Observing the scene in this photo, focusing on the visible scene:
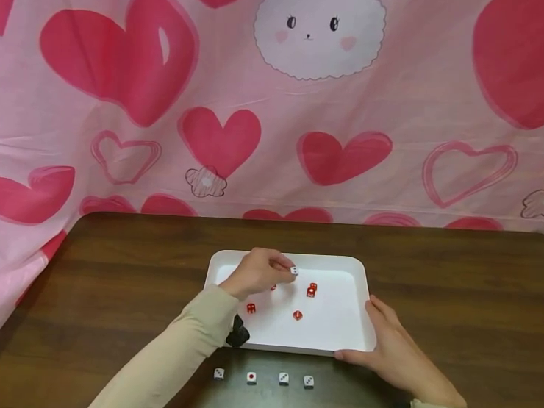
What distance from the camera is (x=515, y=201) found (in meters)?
0.671

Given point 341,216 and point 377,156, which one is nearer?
point 377,156

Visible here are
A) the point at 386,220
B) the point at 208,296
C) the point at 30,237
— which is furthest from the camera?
the point at 386,220

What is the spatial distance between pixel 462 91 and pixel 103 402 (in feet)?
2.044

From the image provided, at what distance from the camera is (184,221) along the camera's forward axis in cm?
76.1

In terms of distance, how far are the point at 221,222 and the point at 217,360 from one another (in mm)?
314

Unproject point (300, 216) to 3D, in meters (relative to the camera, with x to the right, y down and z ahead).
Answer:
(0.061, 0.029, 0.737)

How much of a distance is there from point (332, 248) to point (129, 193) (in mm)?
443

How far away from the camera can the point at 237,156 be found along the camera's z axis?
0.609 metres

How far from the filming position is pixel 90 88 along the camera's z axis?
48.5 cm

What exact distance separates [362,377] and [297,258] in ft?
0.729

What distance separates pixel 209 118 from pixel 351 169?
0.267 metres

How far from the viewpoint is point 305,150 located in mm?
589

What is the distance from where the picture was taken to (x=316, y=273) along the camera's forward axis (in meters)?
0.618

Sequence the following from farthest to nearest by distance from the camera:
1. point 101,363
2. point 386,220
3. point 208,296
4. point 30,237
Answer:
point 386,220 > point 30,237 > point 101,363 > point 208,296

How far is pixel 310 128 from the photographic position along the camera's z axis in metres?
0.551

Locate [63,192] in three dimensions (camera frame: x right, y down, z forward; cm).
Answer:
(-37.1, -2.3, 57.4)

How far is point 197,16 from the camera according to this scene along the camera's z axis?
1.429 ft

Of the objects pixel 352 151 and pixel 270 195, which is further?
pixel 270 195

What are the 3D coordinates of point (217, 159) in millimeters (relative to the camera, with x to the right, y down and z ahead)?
(-100, -90, 621)

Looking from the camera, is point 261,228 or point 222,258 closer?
point 222,258

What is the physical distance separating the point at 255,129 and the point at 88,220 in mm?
473

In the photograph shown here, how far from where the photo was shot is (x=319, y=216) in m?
0.727
